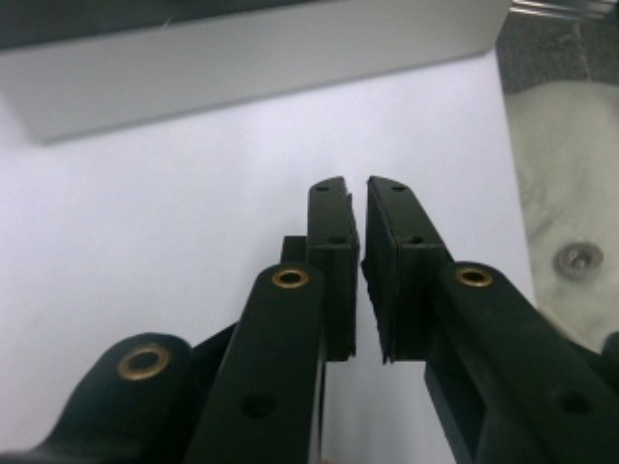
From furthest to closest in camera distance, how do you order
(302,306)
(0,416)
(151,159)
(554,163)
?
(554,163) > (151,159) > (0,416) > (302,306)

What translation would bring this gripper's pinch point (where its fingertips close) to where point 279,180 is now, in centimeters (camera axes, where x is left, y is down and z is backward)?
(1.9, -1.2, -2.8)

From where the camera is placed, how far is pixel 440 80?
0.160 metres

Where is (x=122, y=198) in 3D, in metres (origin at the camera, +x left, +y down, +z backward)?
(0.058, -0.010, -0.132)

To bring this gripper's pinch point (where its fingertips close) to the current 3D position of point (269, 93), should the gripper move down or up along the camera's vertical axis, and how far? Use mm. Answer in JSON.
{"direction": "up", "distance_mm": 45}

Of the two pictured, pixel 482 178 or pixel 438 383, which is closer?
pixel 438 383

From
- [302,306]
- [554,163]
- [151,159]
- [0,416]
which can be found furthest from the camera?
[554,163]

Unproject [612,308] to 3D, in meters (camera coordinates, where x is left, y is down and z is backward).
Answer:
(-0.125, 0.032, -0.166)

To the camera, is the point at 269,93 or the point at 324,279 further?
the point at 269,93

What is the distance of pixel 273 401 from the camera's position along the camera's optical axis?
52 mm

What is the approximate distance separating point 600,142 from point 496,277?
18.2 centimetres

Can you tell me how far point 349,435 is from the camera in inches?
4.46

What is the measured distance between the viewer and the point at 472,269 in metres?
0.073

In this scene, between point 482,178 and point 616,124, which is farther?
point 616,124

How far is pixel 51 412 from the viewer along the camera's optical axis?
4.30 inches

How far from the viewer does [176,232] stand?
130mm

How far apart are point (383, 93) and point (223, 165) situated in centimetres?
6.5

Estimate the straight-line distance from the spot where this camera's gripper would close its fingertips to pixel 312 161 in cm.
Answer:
3.6

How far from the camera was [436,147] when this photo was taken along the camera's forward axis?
14.5cm

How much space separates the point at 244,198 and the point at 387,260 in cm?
6.6

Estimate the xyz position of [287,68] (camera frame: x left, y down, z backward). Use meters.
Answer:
(0.008, -0.058, -0.149)

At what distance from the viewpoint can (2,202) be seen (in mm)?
128

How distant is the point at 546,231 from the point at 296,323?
15.8cm

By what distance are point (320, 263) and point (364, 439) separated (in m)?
0.062

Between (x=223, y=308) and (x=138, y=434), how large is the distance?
0.213ft

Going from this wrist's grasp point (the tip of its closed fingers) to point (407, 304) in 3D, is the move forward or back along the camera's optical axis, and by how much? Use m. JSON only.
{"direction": "back", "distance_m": 0.027}

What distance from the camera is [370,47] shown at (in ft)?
0.497
